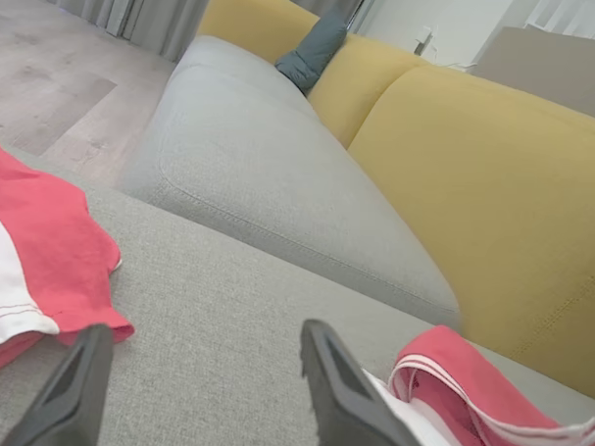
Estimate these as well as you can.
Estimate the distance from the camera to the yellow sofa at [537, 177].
Approx. 895 millimetres
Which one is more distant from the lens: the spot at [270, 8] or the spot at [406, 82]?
The spot at [270, 8]
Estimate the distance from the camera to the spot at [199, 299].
Approx. 332 millimetres
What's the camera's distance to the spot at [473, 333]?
Approx. 827 millimetres
